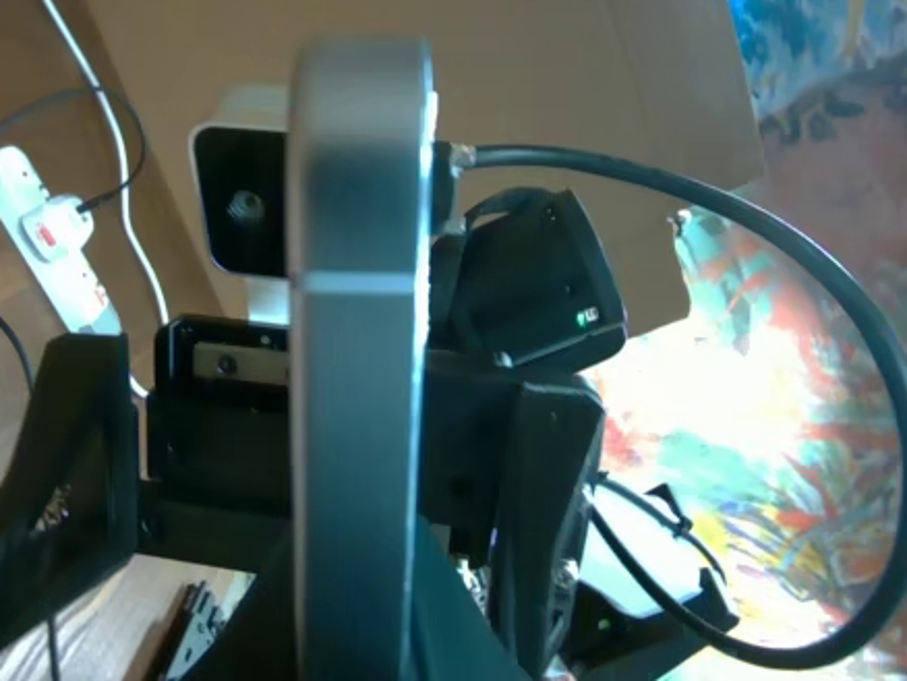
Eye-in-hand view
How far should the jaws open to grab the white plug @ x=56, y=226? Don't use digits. Five centimetres.
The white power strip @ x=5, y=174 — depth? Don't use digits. Fifty-nine centimetres.
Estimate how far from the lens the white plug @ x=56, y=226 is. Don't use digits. Fifty-nine centimetres.
